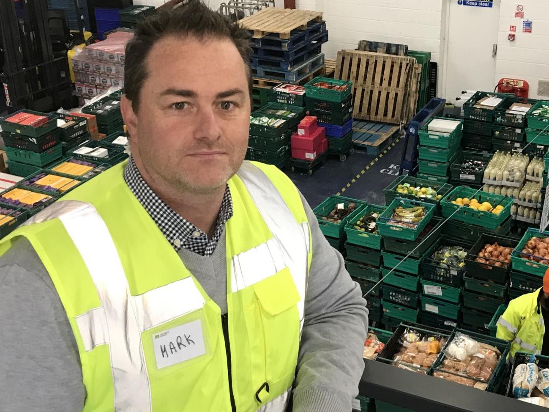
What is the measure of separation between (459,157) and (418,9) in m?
4.41

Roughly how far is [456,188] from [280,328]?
26.1 feet

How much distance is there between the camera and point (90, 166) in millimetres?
10802

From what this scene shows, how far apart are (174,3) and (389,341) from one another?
5.69 metres

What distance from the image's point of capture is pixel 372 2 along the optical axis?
15319mm

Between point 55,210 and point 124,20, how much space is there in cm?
1697

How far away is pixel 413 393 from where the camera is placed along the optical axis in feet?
5.32

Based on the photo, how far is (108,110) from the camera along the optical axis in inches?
483

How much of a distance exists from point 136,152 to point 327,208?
26.2 ft

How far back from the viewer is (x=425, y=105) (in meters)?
13.9

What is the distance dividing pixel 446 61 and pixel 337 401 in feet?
46.5

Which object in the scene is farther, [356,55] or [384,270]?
[356,55]

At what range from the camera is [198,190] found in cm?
164

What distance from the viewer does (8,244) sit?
1489mm

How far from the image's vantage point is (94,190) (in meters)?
1.65

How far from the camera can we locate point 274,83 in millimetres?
14383

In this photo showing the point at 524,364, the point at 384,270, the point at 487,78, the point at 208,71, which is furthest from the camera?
the point at 487,78

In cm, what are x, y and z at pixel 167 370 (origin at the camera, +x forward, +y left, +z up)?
(153, 21, -32)

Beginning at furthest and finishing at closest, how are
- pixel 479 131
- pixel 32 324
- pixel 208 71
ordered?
pixel 479 131 → pixel 208 71 → pixel 32 324

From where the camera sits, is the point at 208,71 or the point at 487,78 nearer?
the point at 208,71

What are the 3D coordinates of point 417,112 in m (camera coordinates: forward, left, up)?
(14.40, -2.62, 1.71)

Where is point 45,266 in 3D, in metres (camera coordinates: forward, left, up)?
(1.43, 0.41, -0.11)
